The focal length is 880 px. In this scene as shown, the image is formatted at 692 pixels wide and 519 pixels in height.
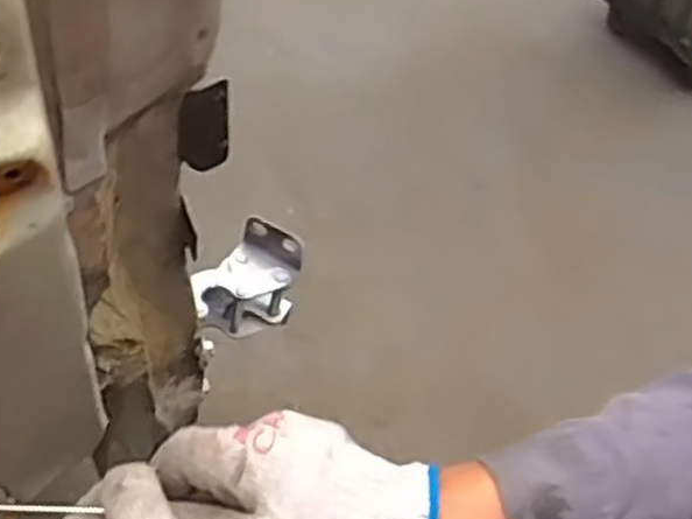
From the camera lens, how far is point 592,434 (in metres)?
0.434

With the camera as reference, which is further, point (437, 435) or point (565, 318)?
point (565, 318)

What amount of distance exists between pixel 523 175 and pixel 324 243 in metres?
0.527

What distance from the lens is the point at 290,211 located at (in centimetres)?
183.6

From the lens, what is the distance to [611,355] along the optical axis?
1.982 metres

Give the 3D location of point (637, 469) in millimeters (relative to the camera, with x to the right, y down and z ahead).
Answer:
(133, 96, 420)

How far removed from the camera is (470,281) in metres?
1.944

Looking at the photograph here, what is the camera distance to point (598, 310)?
2.026 metres

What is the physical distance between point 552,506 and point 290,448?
0.123 m

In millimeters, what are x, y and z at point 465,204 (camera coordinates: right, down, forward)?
(260, -120, 1995)

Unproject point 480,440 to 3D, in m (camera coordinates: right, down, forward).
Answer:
(0.259, 0.352, 1.750)

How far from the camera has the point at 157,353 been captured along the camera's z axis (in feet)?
2.065

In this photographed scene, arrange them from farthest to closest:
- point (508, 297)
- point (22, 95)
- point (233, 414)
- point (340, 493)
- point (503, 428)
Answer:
1. point (508, 297)
2. point (503, 428)
3. point (233, 414)
4. point (340, 493)
5. point (22, 95)

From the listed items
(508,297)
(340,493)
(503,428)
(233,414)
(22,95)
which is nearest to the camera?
(22,95)

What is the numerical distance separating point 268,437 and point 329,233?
1.452 metres

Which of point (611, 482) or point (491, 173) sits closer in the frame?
point (611, 482)

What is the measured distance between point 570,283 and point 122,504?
5.754 ft

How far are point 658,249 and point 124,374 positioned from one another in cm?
178.9

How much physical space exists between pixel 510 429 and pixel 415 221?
0.484 m

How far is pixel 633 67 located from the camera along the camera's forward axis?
2.310 metres

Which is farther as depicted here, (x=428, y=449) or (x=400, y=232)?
(x=400, y=232)

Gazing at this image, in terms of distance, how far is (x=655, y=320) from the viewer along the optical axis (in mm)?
2050

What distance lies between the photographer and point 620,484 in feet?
1.368
